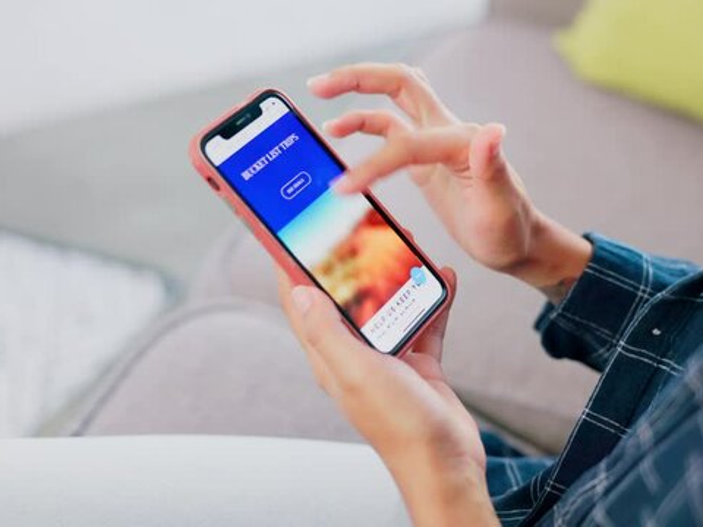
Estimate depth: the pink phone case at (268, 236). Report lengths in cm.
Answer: roughly 67.0 cm
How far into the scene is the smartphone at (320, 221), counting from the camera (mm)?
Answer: roughly 690 mm
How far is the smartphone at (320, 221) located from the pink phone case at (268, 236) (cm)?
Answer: roughly 3.1 cm
